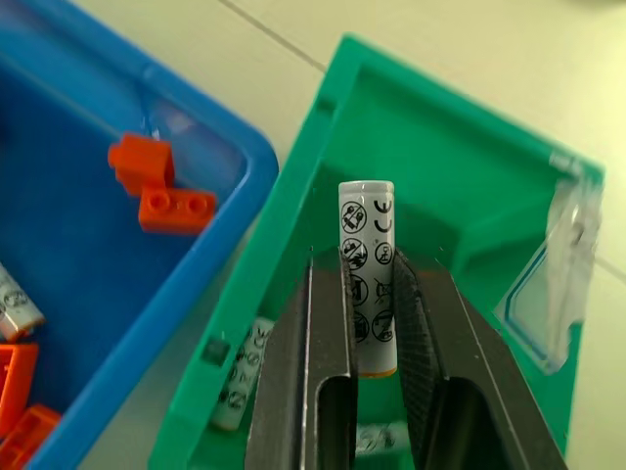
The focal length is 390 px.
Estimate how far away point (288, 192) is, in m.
0.12
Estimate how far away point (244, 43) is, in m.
0.23
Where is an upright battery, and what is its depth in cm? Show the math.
Position in the image: (367, 225)
Endpoints: (366, 180), (369, 377)
Apparent span = √((369 - 366)² + (377 - 180)²) = 197 px
Actual span ≈ 4.6 cm
Distance from the camera = focal length × actual span / apparent span = 390 × 4.6 / 197 = 9.1 cm
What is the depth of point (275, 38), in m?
0.24
